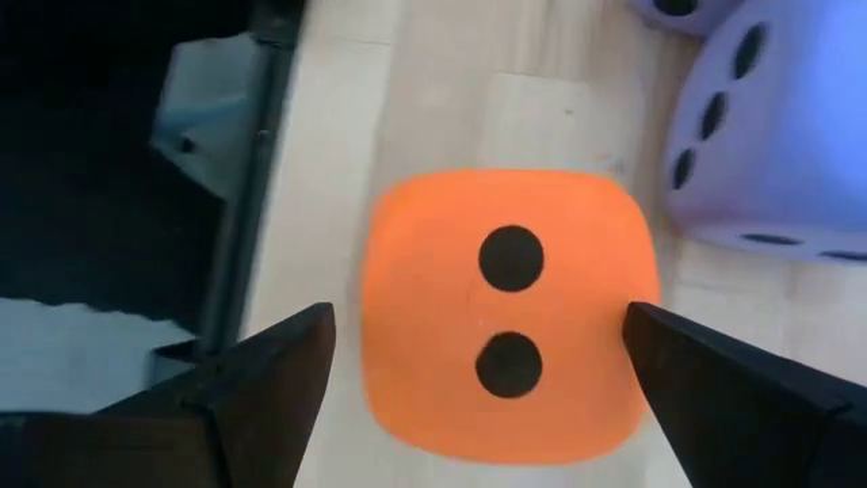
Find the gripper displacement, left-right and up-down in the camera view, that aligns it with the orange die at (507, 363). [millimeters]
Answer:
right by 7, then down by 11
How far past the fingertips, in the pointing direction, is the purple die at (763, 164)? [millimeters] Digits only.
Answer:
30
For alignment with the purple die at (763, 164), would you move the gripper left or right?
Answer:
right
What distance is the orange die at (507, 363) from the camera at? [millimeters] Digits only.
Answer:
110
